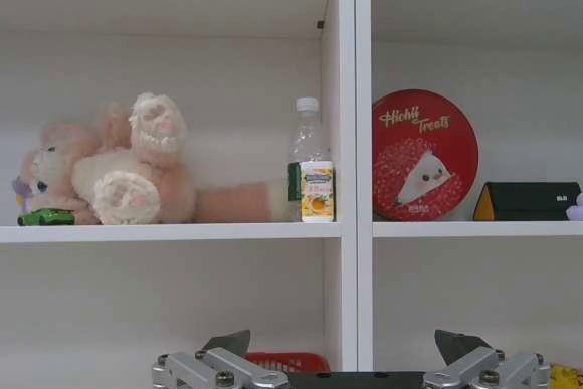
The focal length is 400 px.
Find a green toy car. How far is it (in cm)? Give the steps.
Pixel: (45, 215)
Edge pixels: (18, 217), (74, 217)
Size in pixels = 74 − 18 = 56 px
Physical size ≈ 7.6 cm
Depth = focal length × physical size ÷ size in pixels = 400 × 7.6 ÷ 56 = 54.3 cm
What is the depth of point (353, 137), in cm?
46.9
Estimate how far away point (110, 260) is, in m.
0.676
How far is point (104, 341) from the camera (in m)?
0.682
